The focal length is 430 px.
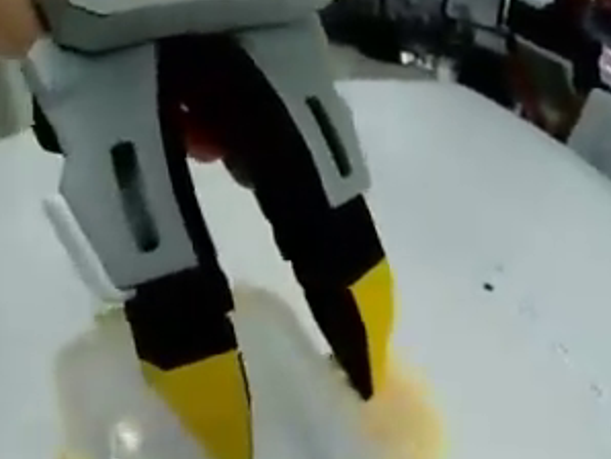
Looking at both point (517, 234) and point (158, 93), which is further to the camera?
point (517, 234)

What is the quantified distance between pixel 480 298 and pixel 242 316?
0.195m

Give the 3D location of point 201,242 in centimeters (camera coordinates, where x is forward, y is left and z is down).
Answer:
(10.2, 2.5, 0.3)

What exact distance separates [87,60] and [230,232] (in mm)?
266

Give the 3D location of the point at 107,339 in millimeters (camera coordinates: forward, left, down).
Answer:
(242, 122, 66)

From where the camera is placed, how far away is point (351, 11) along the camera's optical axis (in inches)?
180.79

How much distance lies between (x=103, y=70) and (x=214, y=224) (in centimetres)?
27.1

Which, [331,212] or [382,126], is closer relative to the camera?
[331,212]

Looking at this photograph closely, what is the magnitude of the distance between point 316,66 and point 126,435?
19.5 centimetres

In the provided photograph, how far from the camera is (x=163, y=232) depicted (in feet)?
0.310

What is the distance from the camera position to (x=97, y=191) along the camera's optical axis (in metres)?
0.088

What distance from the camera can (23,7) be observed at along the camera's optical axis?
8.1 cm

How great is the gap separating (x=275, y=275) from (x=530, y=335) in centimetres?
21.0

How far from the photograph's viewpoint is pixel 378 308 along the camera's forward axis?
0.137 m

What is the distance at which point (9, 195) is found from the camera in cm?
36.8

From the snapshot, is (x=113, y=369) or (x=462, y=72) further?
(x=462, y=72)

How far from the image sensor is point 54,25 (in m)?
0.078

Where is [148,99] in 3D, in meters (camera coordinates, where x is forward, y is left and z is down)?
(0.093, 0.034, -0.031)

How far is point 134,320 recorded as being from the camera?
0.304 ft

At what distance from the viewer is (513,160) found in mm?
618

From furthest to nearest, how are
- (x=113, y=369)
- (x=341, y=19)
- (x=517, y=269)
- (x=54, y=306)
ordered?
1. (x=341, y=19)
2. (x=517, y=269)
3. (x=54, y=306)
4. (x=113, y=369)

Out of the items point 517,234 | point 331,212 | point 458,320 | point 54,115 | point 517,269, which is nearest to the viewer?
point 54,115

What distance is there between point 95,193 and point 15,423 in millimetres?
185
